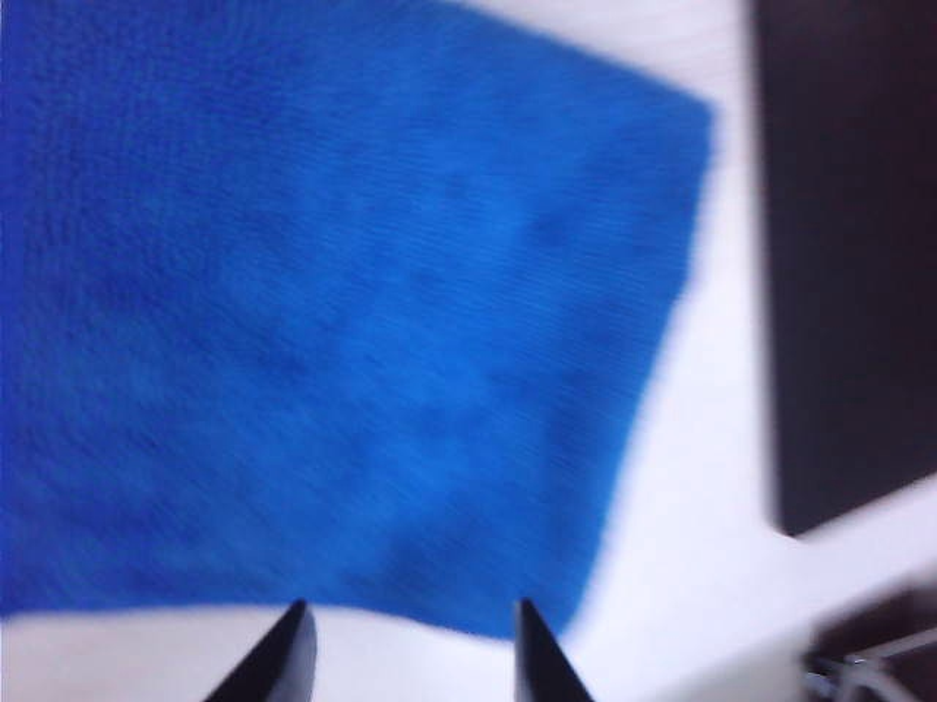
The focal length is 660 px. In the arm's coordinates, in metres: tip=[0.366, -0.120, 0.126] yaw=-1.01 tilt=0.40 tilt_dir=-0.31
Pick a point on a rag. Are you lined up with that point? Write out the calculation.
Rag: at (337, 291)
Where the gripper would land: (349, 402)
Gap right in the picture ≈ -0.002 m
Gap up in the picture ≈ 0.029 m
Picture right, in the arm's axes = (cos(yaw), sin(yaw)) = (cos(-1.01), sin(-1.01)) = (0.532, -0.847)
Picture up, in the arm's axes = (-sin(yaw), cos(yaw)) = (0.847, 0.532)
Move = gap right × picture right + gap up × picture up = -0.002 × (0.532, -0.847) + 0.029 × (0.847, 0.532) = (0.023, 0.017) m
Goal = tip + move = (0.366, -0.120) + (0.023, 0.017) = (0.389, -0.103) m
Distance to move = √(0.023² + 0.017²) = 0.029 m
Lined up (within 0.02 m)? 0.029 ≥ 0.02, so no
